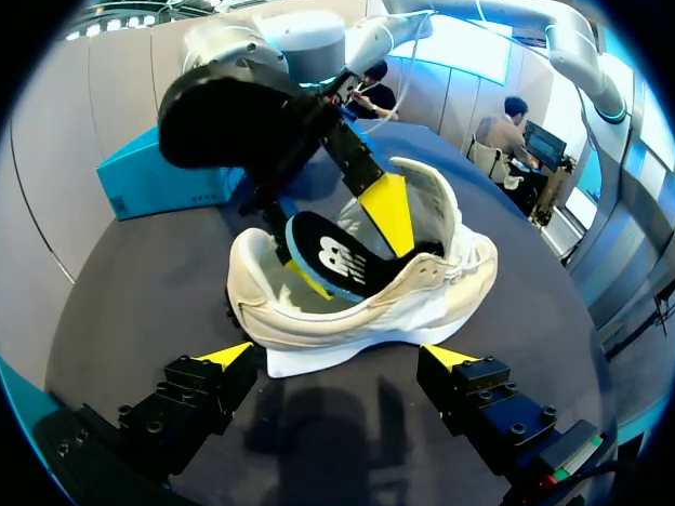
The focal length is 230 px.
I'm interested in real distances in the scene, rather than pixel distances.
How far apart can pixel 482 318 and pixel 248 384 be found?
254mm

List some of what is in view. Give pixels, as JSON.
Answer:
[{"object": "dark insole", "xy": [335, 261]}]

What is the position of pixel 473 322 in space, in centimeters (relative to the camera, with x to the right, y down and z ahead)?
(15.6, 7.9, 22.1)

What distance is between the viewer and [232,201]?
1.196ft

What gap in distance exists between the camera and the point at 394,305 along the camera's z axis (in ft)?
0.444

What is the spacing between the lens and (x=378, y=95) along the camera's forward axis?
59.29 inches

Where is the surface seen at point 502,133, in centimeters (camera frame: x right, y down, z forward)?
(136.1, -100.8, 133.8)

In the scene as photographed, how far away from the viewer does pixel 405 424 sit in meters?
0.149

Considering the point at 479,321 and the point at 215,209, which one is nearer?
the point at 479,321

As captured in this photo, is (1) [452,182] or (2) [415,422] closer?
(2) [415,422]

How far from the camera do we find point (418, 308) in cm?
15.7

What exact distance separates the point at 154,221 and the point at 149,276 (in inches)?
5.93

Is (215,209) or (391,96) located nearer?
(215,209)

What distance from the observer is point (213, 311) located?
21.7 cm

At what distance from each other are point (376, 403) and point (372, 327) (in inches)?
3.34

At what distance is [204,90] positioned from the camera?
7.7 centimetres

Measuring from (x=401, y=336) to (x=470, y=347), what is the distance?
9.0 cm

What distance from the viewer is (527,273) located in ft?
0.916
